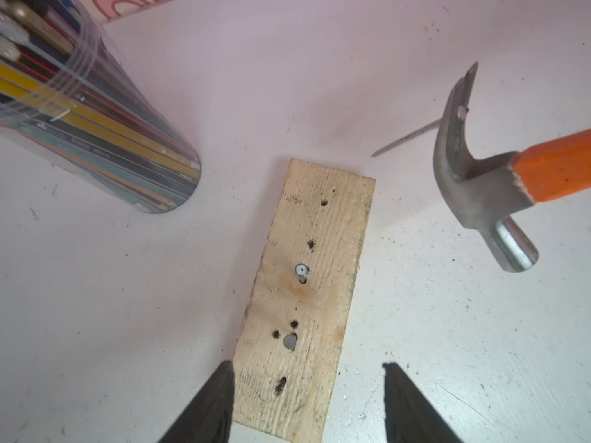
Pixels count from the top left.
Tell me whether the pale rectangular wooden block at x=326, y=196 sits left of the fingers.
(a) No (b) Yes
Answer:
(a)
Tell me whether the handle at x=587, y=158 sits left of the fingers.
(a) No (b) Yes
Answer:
(a)
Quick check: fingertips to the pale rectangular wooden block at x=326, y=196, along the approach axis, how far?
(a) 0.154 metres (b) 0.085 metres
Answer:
(a)
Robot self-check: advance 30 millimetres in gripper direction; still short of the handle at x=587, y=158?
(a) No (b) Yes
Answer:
(b)
